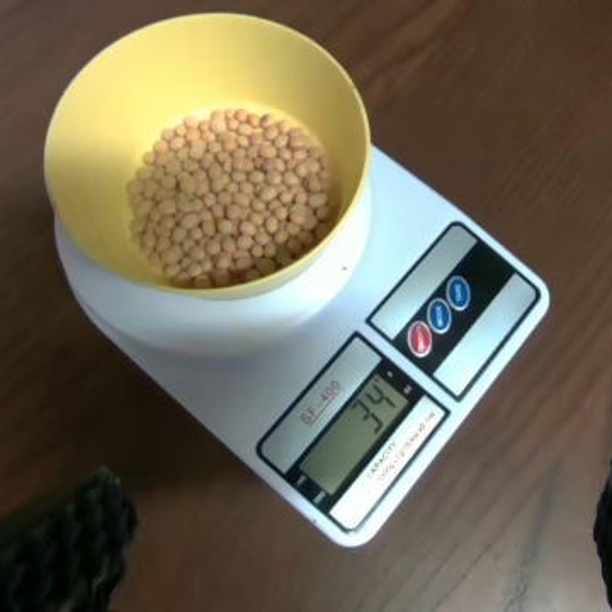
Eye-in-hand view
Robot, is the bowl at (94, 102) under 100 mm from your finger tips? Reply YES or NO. NO.
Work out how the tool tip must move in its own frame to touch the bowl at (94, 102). Left 109 mm, up 49 mm and forward 159 mm.
